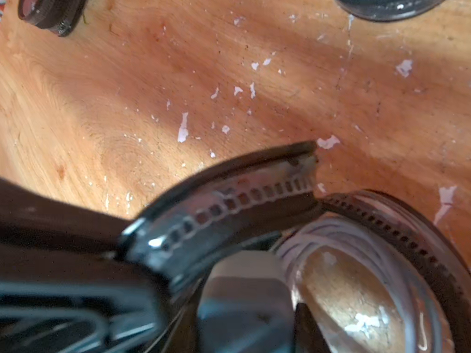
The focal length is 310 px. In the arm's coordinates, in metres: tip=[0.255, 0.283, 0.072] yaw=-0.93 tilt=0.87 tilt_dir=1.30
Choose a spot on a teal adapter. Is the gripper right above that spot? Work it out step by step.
Teal adapter: at (245, 306)
Where the gripper would land: (325, 285)
Gap right in the picture ≈ 0.009 m (measured parallel to the ground, though from here the point appears left of the landing spot)
Gap up in the picture ≈ 0.008 m (measured parallel to the ground, though from here the point appears below the landing spot)
Picture right, in the arm's axes = (cos(yaw), sin(yaw)) = (cos(-0.93), sin(-0.93)) = (0.598, -0.802)
Picture up, in the arm's axes = (-sin(yaw), cos(yaw)) = (0.802, 0.598)
Move = gap right × picture right + gap up × picture up = 0.009 × (0.598, -0.802) + 0.008 × (0.802, 0.598) = (0.012, -0.002) m
New position = tip + move = (0.255, 0.283) + (0.012, -0.002) = (0.267, 0.281) m
Length of the move = √(0.012² + (-0.002)²) = 0.012 m
Lined up (within 0.02 m)? 0.012 < 0.02, so yes
